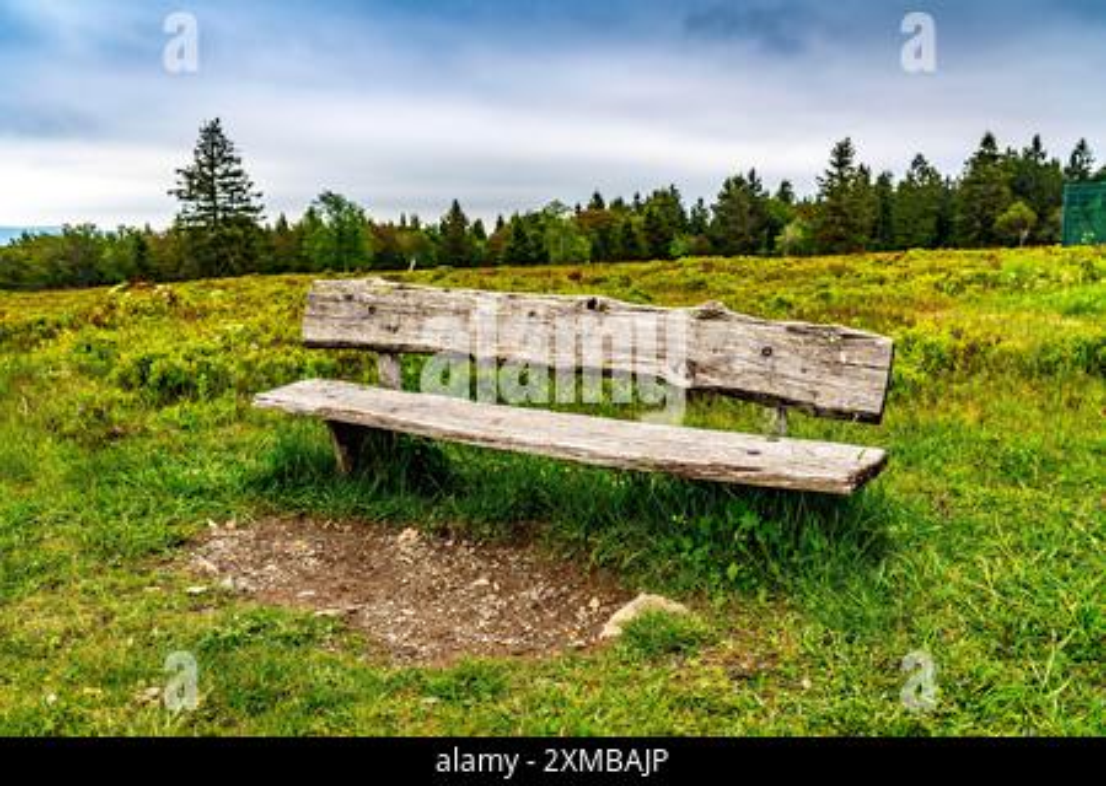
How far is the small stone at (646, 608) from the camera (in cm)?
415.6
